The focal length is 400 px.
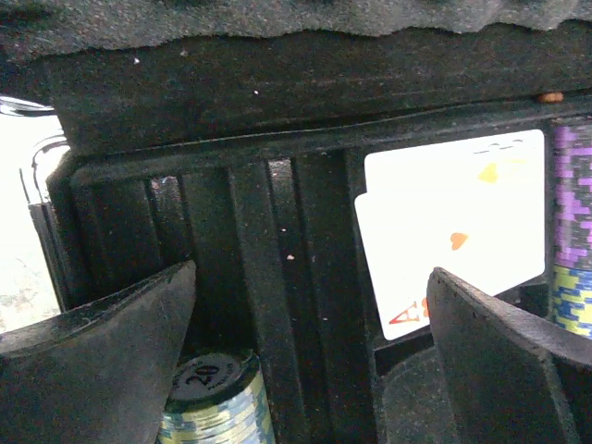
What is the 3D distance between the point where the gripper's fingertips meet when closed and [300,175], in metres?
0.038

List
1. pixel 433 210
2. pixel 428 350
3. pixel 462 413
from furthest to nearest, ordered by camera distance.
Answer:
1. pixel 428 350
2. pixel 433 210
3. pixel 462 413

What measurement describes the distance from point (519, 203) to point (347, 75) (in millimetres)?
104

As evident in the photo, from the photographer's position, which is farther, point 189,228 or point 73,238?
point 189,228

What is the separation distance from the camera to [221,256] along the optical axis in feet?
0.499

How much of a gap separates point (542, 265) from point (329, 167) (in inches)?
4.57

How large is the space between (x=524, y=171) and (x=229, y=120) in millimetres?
130

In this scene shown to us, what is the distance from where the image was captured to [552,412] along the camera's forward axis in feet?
0.203

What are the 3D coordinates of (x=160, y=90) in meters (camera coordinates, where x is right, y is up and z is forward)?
(-0.036, 0.035, 0.110)

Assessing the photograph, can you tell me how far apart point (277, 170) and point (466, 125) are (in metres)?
0.073

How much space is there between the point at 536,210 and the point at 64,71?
0.608 ft

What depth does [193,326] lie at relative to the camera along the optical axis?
0.158m

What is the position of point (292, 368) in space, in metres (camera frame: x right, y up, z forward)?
(-0.001, -0.063, 0.171)

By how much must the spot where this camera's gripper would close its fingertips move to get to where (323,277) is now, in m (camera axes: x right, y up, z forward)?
(0.007, -0.005, 0.018)

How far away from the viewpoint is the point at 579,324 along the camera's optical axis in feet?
0.598

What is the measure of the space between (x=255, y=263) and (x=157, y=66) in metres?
0.075

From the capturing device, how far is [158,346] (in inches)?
4.71

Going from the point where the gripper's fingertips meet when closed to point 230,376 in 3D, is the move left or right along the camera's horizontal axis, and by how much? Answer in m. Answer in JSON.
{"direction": "left", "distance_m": 0.027}

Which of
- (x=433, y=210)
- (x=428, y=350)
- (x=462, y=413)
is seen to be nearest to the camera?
(x=462, y=413)

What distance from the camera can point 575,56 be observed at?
14.8 centimetres

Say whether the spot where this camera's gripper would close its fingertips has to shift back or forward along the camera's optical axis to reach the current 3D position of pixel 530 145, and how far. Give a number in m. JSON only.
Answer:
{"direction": "forward", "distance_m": 0.019}

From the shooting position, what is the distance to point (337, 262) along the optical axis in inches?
6.43

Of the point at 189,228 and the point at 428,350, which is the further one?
the point at 428,350

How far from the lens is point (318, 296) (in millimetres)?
169

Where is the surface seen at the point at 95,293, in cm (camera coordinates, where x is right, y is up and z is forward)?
(-6.3, -2.3, 13.0)

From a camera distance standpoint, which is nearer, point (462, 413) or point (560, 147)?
point (462, 413)

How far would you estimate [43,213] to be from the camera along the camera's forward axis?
11.4 centimetres
